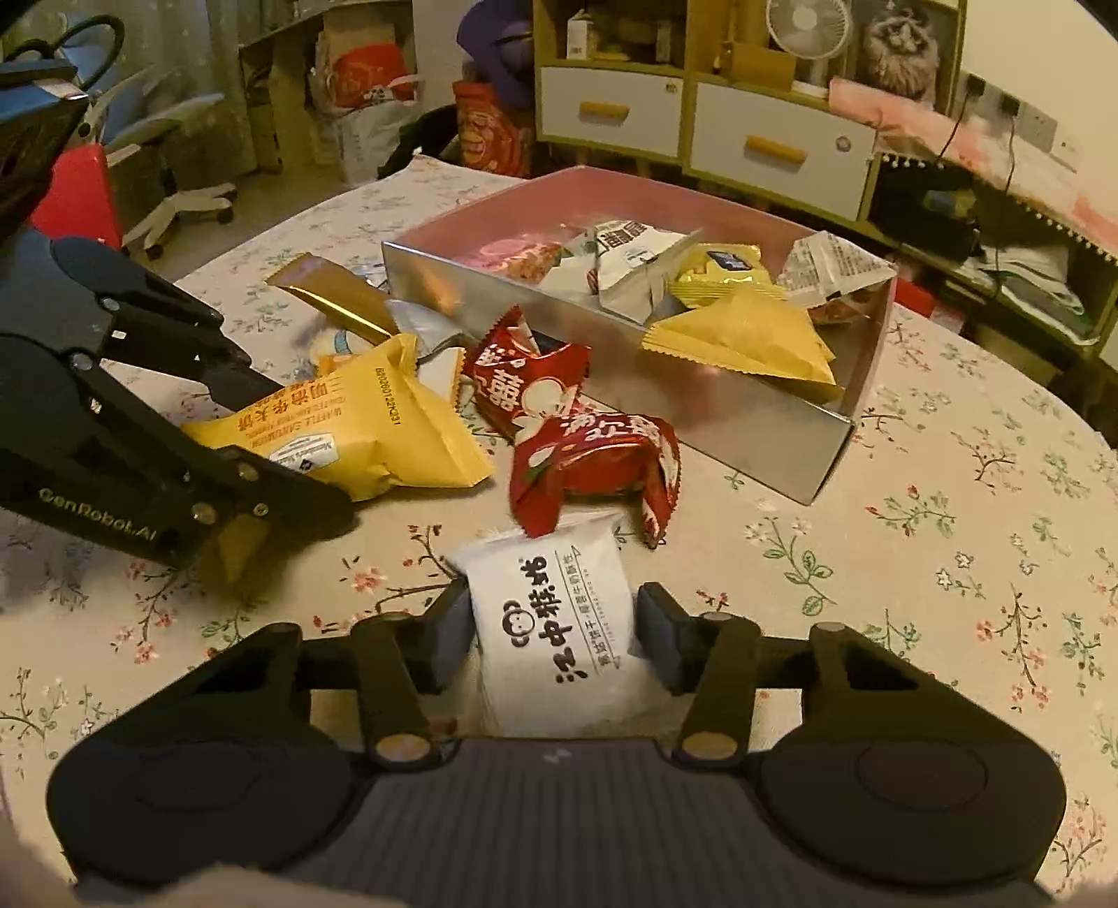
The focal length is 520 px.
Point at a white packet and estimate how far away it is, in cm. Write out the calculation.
Pixel: (553, 600)
Edges: (480, 649), (632, 612)
Size in pixels = √((632 − 480)² + (649 − 612)²) = 156 px
Actual size ≈ 4.1 cm
Depth = focal length × actual size / size in pixels = 520 × 4.1 / 156 = 13.7 cm
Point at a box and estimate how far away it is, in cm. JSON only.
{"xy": [751, 424], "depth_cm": 18.5}
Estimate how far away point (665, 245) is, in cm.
25.6
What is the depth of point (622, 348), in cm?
20.2
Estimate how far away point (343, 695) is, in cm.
14.2
